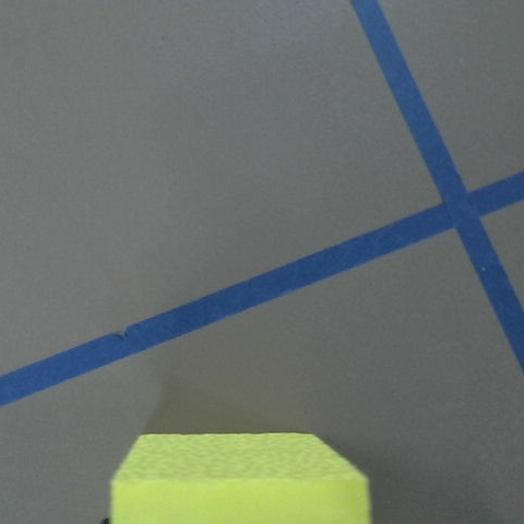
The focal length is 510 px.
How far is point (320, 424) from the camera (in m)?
0.180
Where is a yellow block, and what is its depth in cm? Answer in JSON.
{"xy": [237, 480], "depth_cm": 11.9}
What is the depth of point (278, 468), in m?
0.130
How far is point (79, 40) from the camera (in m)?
0.199
